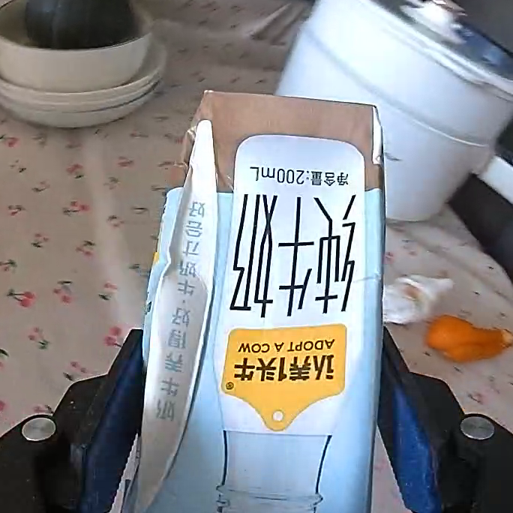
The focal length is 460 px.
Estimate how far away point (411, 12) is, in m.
0.390
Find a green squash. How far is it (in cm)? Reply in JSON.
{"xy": [75, 11], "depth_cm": 33.6}
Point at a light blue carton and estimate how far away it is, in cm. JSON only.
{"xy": [238, 496], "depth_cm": 8.3}
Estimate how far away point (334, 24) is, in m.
0.362
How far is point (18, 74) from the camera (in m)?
0.325
